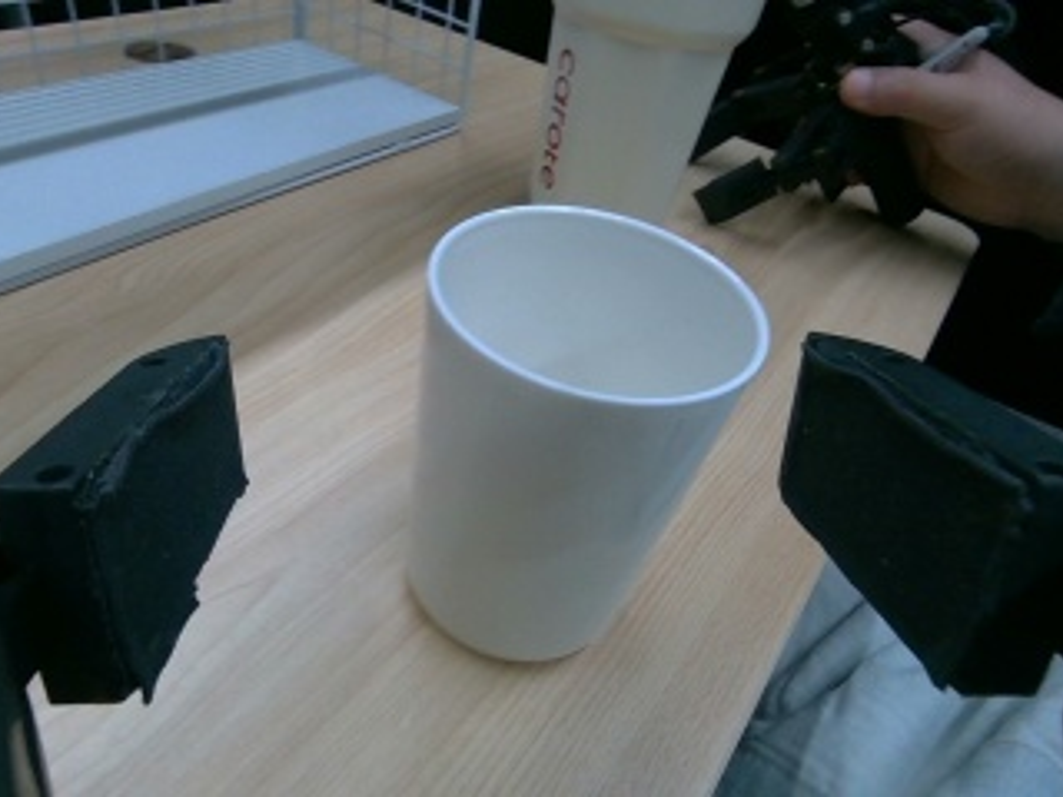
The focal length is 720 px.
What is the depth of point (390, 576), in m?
0.21
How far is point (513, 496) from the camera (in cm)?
15.2
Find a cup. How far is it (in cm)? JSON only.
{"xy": [596, 356], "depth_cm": 19.7}
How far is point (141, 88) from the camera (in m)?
0.42
